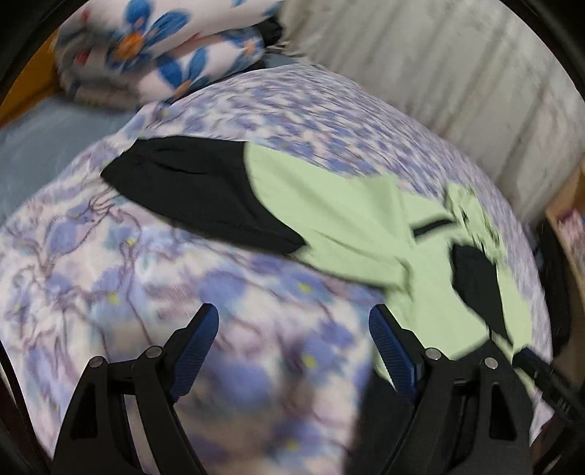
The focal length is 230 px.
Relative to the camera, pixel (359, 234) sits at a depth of 278 mm.
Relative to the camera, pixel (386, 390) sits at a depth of 162 mm.
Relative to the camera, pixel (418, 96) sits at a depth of 927 mm.
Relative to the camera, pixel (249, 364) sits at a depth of 155 mm.
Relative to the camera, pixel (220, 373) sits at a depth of 141 mm.
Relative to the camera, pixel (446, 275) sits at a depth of 305 mm.
